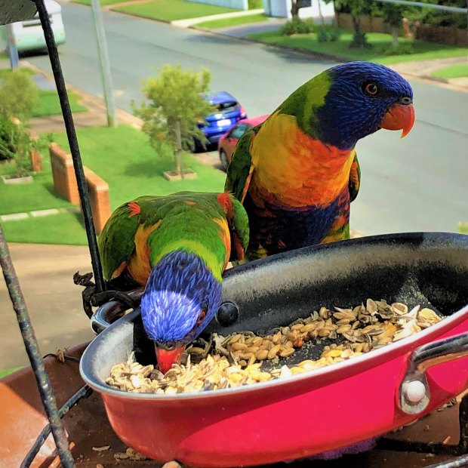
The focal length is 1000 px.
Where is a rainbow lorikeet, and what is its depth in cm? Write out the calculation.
Position in the image: (314, 155)
Endpoints: (246, 257), (383, 66)
Span in the image = √((383 - 246)² + (257 - 66)²) = 235 px
Real span ≈ 16.0 cm
Distance = focal length × real span / span in the image = 1000 × 16.0 / 235 = 68.1 cm
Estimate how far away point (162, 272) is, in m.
0.507
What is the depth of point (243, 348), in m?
0.539
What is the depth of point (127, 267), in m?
0.645
